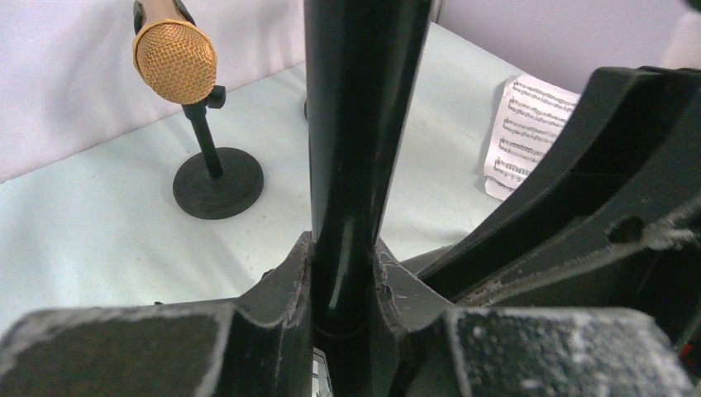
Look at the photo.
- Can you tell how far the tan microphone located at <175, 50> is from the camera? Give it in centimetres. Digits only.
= 21.2
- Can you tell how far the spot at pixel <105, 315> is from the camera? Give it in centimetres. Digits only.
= 3.3
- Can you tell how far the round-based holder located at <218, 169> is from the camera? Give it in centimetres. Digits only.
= 44.6
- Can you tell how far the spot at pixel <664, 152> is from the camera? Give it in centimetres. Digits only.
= 10.1
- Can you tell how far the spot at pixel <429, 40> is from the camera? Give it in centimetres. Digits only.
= 73.4
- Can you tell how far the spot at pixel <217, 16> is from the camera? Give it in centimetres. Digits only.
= 50.3
